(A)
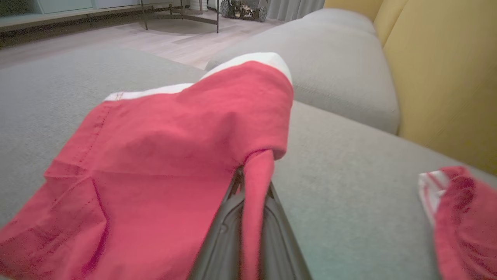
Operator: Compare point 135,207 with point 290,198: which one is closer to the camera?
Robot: point 135,207
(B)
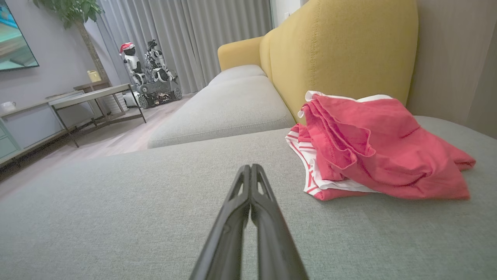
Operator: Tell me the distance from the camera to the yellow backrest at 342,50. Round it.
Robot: ~49 centimeters
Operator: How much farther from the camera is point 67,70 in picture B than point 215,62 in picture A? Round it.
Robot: 195 centimeters
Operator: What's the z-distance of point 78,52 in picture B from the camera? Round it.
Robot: ~272 centimeters
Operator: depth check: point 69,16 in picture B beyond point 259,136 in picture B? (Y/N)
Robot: Y
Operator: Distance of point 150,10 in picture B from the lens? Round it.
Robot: ~312 centimeters
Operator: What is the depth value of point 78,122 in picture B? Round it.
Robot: ~224 centimeters
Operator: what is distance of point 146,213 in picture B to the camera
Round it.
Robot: ~27 centimeters
